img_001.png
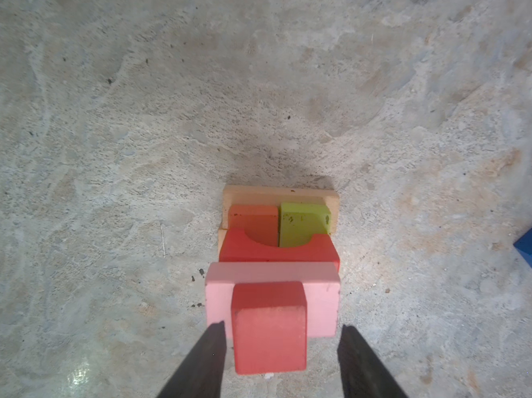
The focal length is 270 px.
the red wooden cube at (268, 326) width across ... 1.1 inches
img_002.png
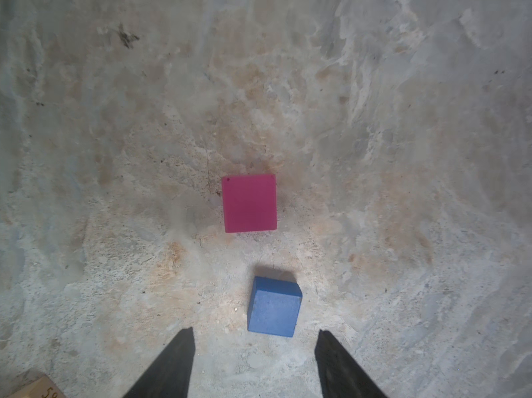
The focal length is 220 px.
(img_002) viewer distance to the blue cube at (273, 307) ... 5.4 inches
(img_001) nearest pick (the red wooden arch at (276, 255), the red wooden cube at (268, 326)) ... the red wooden cube
